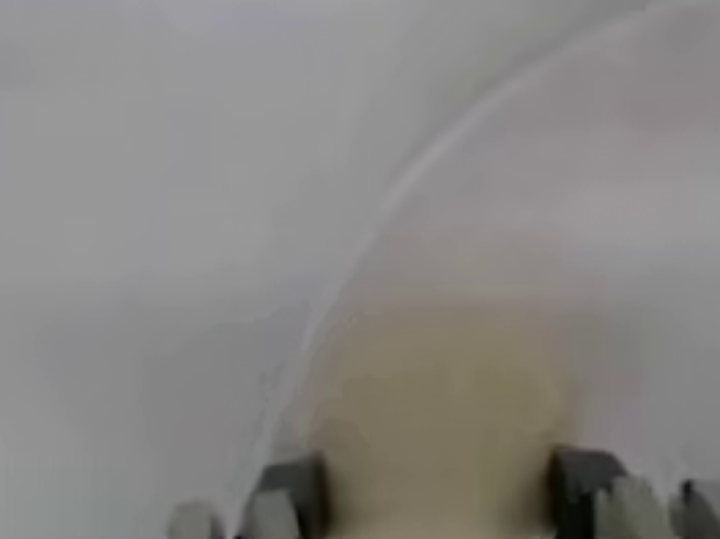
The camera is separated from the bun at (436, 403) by 9.2 inches.
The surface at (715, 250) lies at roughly 9.3 inches from the camera.
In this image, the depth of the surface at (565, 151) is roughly 9.3 inches.
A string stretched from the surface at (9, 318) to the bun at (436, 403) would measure 5.1 inches.
